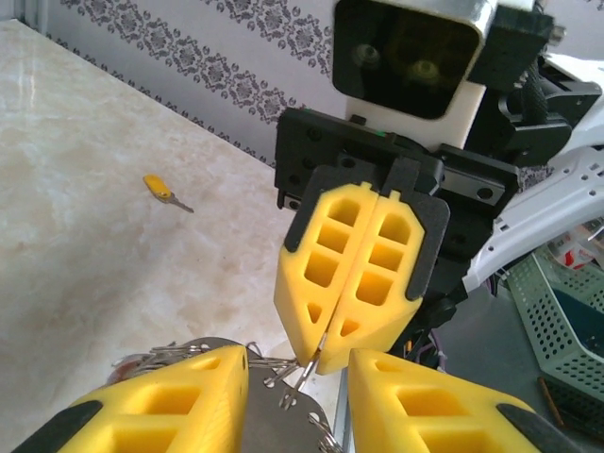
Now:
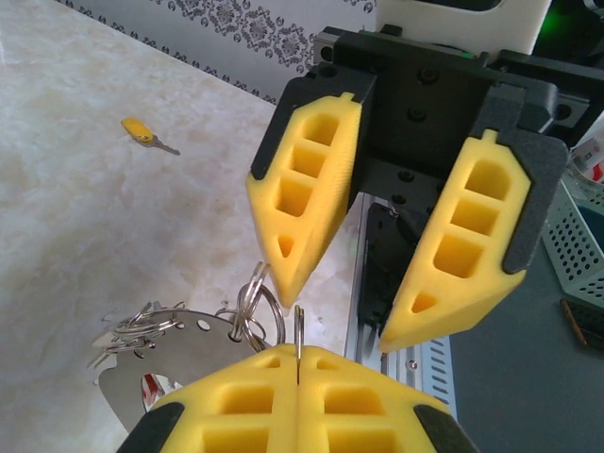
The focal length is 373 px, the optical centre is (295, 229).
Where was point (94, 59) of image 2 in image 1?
[124, 119]
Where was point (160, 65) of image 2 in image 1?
[181, 129]
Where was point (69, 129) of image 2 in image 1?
[96, 181]
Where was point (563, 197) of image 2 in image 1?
[539, 278]
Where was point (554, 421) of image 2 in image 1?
out of view
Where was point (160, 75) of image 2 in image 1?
[181, 137]
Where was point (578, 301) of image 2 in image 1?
[555, 380]
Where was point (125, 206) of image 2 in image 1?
[141, 256]
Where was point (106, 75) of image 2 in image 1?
[132, 134]
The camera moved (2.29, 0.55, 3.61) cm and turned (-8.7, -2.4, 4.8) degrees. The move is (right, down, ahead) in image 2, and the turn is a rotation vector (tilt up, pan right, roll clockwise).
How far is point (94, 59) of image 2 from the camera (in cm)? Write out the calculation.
Same point in image 1: (124, 119)
Lens distortion: small
With the camera's turn undone = (124, 119) rotated by (8.7, 2.4, -4.8) degrees = (122, 72)
Disparity in x = 122 - 94 = 28 px
Pixels from centre = 122 - 295 = -173 px
Depth = (focal length × move right - pixels from centre × move ahead) / disparity = (373 × 2.29 - (-173) × 3.61) / 28 = (854.17 - (-624.53)) / 28 = 1478.7 / 28 = 52.8 cm
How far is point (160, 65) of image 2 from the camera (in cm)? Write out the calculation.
Same point in image 1: (181, 129)
Lens distortion: small
With the camera's turn undone = (181, 129) rotated by (8.7, 2.4, -4.8) degrees = (182, 77)
Disparity in x = 182 - 160 = 22 px
Pixels from centre = 182 - 295 = -113 px
Depth = (focal length × move right - pixels from centre × move ahead) / disparity = (373 × 2.29 - (-113) × 3.61) / 22 = (854.17 - (-407.93)) / 22 = 1262.1 / 22 = 57.4 cm
